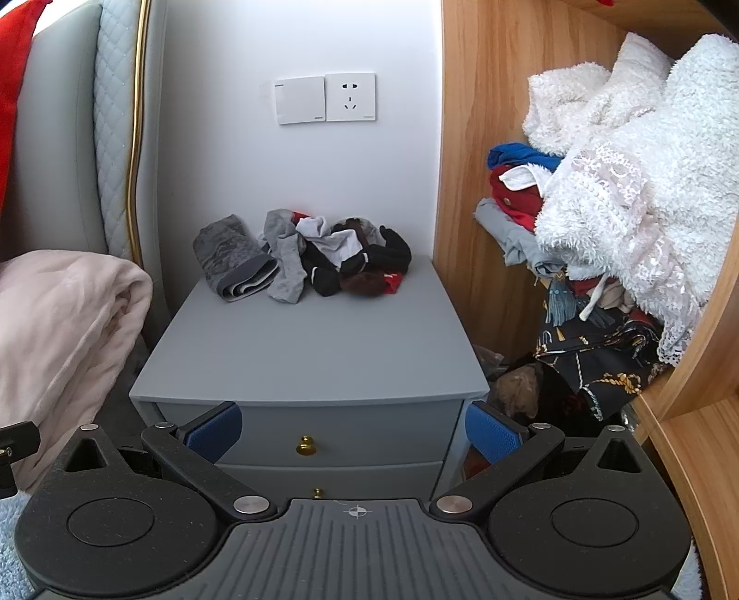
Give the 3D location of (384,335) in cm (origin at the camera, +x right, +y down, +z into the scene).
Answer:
(4.4, 1.8, 45.0)

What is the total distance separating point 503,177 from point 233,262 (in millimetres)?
468

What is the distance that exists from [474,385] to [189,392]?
0.34 m

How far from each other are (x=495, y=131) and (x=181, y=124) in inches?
21.88

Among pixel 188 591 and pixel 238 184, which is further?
pixel 238 184

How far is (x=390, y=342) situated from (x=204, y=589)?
1.344ft

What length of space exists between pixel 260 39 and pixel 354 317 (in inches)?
19.70

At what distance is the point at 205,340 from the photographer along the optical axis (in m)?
0.46

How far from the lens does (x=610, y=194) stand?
0.760 feet

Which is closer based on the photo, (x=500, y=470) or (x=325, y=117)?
(x=500, y=470)

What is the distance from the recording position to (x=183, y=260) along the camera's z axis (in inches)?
25.80

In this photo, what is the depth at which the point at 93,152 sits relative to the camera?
1.359ft

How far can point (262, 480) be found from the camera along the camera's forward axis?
495 mm

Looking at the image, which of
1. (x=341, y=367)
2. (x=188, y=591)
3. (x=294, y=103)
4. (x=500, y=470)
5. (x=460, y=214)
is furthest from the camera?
(x=460, y=214)

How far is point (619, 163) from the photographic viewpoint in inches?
8.89

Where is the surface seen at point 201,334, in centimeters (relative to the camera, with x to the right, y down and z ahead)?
(-22.3, 1.9, 47.1)

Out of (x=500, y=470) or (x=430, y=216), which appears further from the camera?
(x=430, y=216)

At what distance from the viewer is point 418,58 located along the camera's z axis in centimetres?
42.7

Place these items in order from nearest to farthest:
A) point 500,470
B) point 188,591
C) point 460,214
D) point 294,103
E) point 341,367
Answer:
point 188,591
point 500,470
point 341,367
point 294,103
point 460,214

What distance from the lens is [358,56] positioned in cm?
43.0

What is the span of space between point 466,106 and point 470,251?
0.26m

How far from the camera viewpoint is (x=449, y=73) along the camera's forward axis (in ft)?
1.34

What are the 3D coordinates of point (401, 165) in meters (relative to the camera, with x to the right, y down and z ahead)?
(0.085, -0.268, 0.537)
